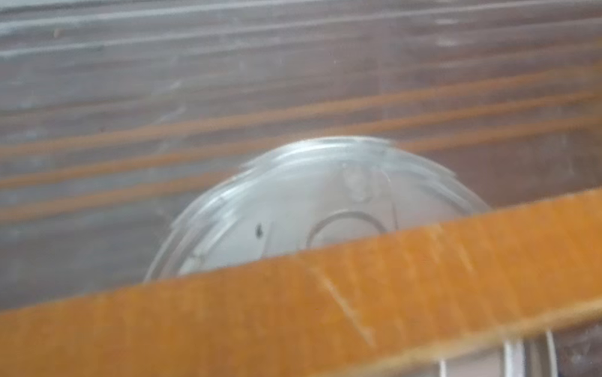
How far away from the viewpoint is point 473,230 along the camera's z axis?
0.073 meters

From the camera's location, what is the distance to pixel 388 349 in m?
0.065

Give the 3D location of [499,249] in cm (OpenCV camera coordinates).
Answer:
(3.6, 1.0, 7.2)

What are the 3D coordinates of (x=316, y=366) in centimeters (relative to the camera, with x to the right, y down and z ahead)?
(0.3, 2.4, 6.4)

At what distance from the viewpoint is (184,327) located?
6.7 cm

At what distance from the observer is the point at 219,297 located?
0.225ft

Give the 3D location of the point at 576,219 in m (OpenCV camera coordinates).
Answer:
(0.053, 0.006, 0.074)

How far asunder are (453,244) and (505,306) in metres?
0.012

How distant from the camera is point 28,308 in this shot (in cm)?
6.9

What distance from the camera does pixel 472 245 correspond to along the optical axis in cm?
7.2

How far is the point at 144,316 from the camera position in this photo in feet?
0.221

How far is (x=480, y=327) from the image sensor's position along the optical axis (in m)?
0.066

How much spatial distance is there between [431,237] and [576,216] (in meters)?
0.030

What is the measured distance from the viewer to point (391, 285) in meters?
0.069

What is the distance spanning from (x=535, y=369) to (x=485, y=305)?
15 mm
